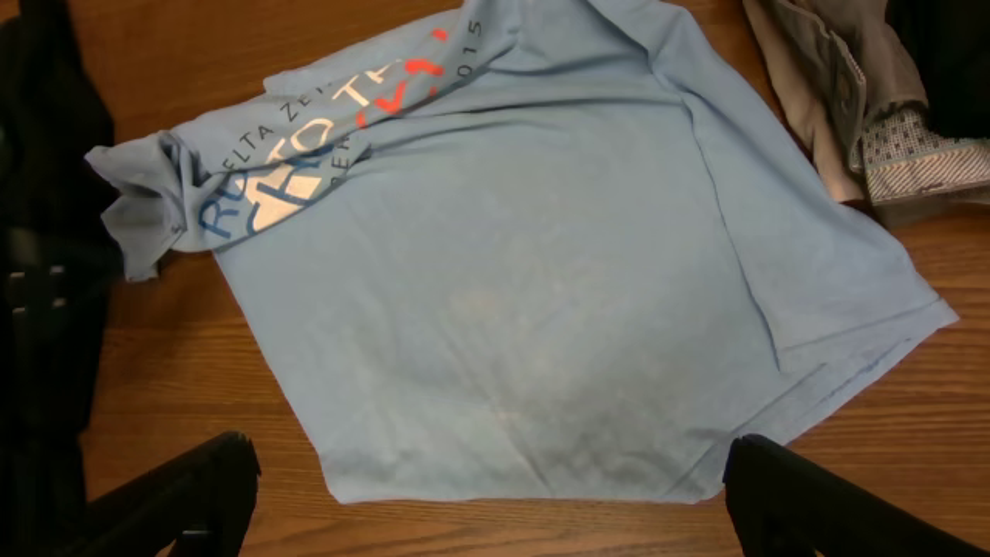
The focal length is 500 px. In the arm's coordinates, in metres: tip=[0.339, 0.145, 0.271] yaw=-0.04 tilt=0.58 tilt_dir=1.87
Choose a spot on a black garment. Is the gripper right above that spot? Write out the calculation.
Black garment: at (939, 25)
Going straight down, the gripper lands at: (572, 368)
Error right in the picture ≈ 0.183 m
Error up in the picture ≈ 0.174 m
Picture right, in the arm's axes = (cos(yaw), sin(yaw)) = (cos(-0.04), sin(-0.04)) = (0.999, -0.040)
Picture up, in the arm's axes = (-sin(yaw), cos(yaw)) = (0.040, 0.999)
Move = error right × picture right + error up × picture up = 0.183 × (0.999, -0.040) + 0.174 × (0.040, 0.999) = (0.190, 0.167) m
Goal = tip + move = (0.339, 0.145) + (0.190, 0.167) = (0.529, 0.312) m
Distance to move = √(0.190² + 0.167²) = 0.253 m
Lined up (within 0.02 m)? 0.253 ≥ 0.02, so no
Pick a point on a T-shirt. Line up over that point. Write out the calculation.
T-shirt: at (565, 288)
Going straight down, the gripper lands at: (572, 368)
Error right in the picture ≈ -0.005 m
Error up in the picture ≈ 0.059 m
Picture right, in the arm's axes = (cos(yaw), sin(yaw)) = (cos(-0.04), sin(-0.04)) = (0.999, -0.040)
Picture up, in the arm's axes = (-sin(yaw), cos(yaw)) = (0.040, 0.999)
Move = error right × picture right + error up × picture up = -0.005 × (0.999, -0.040) + 0.059 × (0.040, 0.999) = (-0.003, 0.059) m
Goal = tip + move = (0.339, 0.145) + (-0.003, 0.059) = (0.336, 0.204) m
Distance to move = √((-0.003)² + 0.059²) = 0.059 m
Already lined up (within 0.02 m)? 0.059 ≥ 0.02, so no
